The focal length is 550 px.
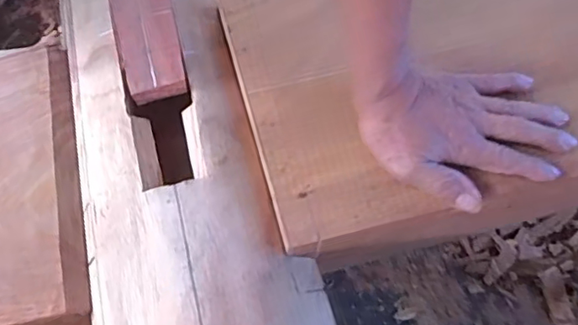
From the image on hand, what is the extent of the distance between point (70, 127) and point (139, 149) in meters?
0.10

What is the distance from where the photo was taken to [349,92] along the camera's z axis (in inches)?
18.46

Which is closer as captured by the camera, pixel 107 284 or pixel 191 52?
pixel 107 284

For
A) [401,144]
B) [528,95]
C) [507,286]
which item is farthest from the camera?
[507,286]

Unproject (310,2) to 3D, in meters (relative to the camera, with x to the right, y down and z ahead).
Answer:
(0.019, -0.147, 0.504)

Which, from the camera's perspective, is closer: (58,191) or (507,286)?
(58,191)

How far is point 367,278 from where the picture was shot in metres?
0.76

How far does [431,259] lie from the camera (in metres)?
0.76

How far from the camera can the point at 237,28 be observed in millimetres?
491

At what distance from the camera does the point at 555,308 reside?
2.456 ft

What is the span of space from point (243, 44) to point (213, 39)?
4.6 centimetres

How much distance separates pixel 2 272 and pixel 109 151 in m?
0.13

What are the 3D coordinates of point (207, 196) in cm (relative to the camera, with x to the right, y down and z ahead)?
(-6.5, 2.7, 43.6)

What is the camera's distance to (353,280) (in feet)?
2.47

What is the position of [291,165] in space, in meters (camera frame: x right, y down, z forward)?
(0.001, 0.002, 0.448)

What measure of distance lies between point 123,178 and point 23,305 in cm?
12.6

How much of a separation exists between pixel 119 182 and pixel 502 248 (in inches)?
21.53

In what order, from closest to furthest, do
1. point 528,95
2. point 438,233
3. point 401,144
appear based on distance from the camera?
1. point 401,144
2. point 528,95
3. point 438,233

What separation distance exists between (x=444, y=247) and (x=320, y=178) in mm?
389

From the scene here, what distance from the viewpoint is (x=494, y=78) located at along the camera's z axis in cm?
46.5

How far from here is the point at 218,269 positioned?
41.4 cm

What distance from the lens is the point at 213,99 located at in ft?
1.58

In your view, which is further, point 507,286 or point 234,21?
point 507,286
